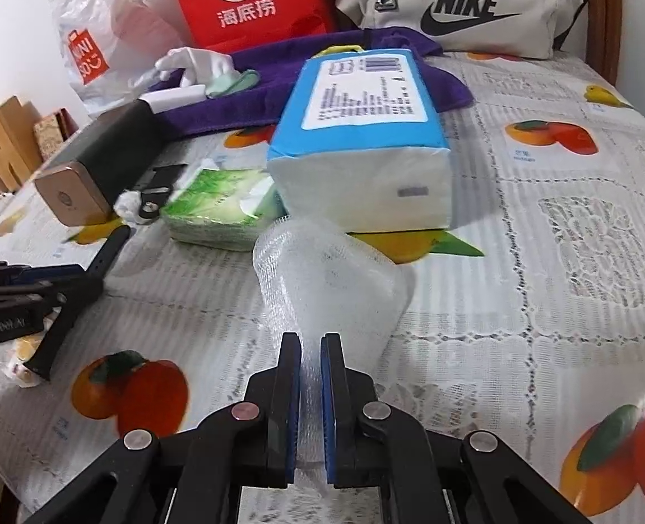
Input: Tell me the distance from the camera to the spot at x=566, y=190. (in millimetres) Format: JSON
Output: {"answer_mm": 182}
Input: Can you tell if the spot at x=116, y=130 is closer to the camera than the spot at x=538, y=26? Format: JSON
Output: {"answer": true}
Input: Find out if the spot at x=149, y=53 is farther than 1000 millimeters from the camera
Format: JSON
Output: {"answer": false}
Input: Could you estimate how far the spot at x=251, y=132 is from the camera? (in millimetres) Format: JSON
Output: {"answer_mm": 301}
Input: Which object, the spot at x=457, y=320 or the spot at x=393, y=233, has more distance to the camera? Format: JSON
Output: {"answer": "spot at x=393, y=233"}
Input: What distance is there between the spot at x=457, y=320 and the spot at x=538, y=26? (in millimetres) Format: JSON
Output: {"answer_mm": 460}
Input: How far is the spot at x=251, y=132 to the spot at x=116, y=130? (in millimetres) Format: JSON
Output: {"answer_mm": 128}
